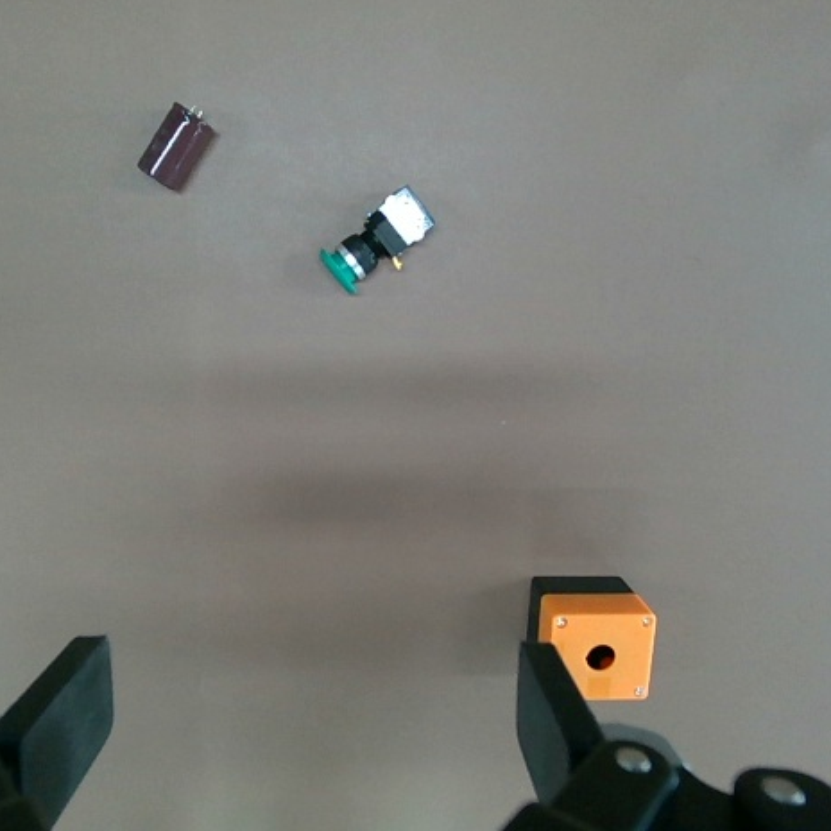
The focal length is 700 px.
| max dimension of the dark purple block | 2.1in |
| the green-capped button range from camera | 19.2in |
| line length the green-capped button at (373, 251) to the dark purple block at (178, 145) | 5.9in |
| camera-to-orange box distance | 20.0in |
